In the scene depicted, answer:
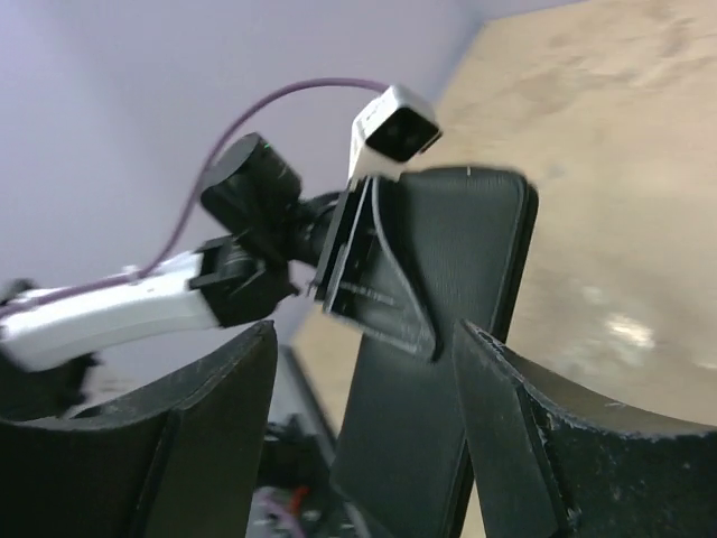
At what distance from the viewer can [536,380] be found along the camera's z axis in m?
0.090

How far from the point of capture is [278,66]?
71.6 centimetres

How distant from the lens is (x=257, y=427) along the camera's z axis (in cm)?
12.1

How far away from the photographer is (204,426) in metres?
0.083

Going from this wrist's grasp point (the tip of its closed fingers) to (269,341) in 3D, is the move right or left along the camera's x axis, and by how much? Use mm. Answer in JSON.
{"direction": "left", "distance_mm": 29}

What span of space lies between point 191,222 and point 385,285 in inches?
23.05

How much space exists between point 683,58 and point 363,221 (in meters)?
0.403

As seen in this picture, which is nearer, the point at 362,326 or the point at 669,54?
the point at 362,326

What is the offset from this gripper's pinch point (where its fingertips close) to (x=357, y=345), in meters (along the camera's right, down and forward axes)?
(-0.014, 0.092, 0.548)

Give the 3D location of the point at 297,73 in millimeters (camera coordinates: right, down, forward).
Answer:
(-117, -337, 730)

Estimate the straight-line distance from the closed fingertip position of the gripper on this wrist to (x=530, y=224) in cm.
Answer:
12.8

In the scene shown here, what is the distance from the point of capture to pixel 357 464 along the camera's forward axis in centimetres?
27.4

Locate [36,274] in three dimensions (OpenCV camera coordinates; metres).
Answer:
(-0.524, -0.003, 0.689)

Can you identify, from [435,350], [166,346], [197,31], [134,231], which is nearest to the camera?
[435,350]

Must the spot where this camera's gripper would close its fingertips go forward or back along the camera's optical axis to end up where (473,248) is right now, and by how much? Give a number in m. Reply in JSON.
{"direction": "forward", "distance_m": 0.086}

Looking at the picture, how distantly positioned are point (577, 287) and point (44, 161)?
2.425 feet

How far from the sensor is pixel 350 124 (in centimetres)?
79.0

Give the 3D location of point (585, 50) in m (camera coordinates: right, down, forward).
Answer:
(0.277, -0.286, 0.553)

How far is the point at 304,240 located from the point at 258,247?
47 mm

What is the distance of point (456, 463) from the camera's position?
0.748 feet

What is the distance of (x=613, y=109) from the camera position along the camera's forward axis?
1.585ft

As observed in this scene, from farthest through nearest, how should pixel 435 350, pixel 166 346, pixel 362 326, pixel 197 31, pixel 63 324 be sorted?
pixel 166 346 > pixel 197 31 > pixel 63 324 > pixel 362 326 > pixel 435 350

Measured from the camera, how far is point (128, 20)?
62.1 cm

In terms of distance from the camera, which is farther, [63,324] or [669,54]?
[669,54]

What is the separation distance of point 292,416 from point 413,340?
0.577 m

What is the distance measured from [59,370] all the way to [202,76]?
1.564 ft

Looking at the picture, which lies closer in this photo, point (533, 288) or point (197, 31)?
point (533, 288)
